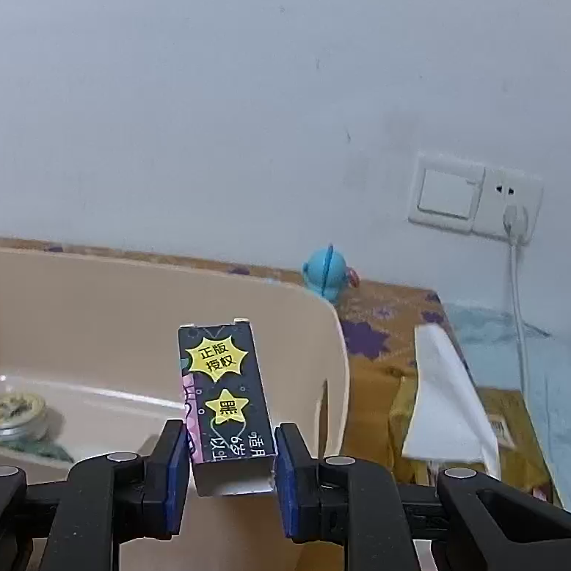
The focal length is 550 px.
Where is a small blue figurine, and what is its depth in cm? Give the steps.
Pixel: (325, 272)
Edge pixels: (311, 255), (340, 291)
Size in the image = √((340 - 311)² + (291 - 255)²) = 46 px
Real size ≈ 5.2 cm
Depth = focal length × real size / size in the image = 550 × 5.2 / 46 = 62.2 cm
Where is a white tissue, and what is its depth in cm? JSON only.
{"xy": [448, 428], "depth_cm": 34.1}
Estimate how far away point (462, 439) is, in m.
0.326
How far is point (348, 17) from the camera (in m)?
0.562
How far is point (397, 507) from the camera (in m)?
0.080
